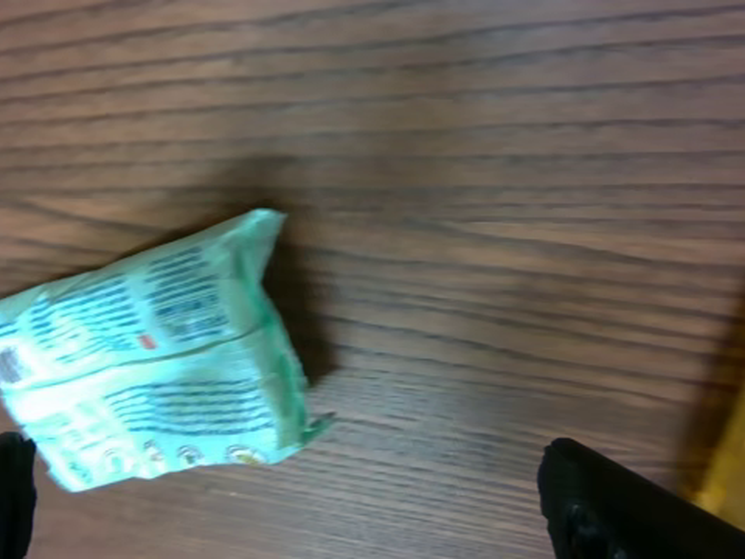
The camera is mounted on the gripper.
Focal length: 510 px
Operator: If the barcode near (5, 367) stays put and the teal packet near (137, 356) is nudged sideways toward it, is the teal packet near (137, 356) nudged right or left?
Robot: left
Operator: From the viewpoint of someone looking back toward the camera, is the teal packet near (137, 356) right of the barcode?
Robot: no
